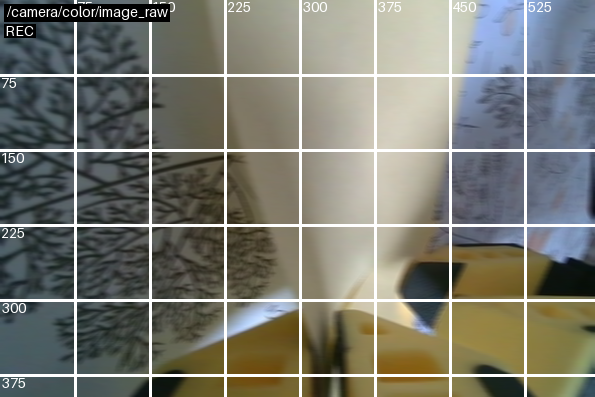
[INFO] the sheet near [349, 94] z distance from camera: 9.7 cm
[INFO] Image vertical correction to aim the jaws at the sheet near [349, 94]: up
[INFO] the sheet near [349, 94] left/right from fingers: right by 0.5 cm
